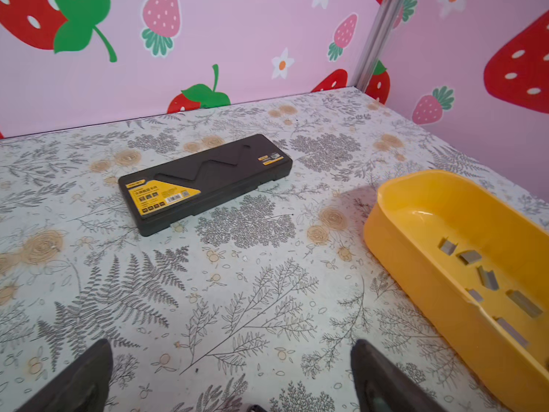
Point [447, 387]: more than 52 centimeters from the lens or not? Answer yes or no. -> no
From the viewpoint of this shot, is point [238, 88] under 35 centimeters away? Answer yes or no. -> no
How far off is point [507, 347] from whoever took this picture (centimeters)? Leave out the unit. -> 22.5
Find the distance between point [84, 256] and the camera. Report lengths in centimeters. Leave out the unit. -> 24.6
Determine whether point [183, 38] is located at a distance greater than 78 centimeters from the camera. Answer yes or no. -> no
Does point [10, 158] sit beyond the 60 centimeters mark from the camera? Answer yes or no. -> no
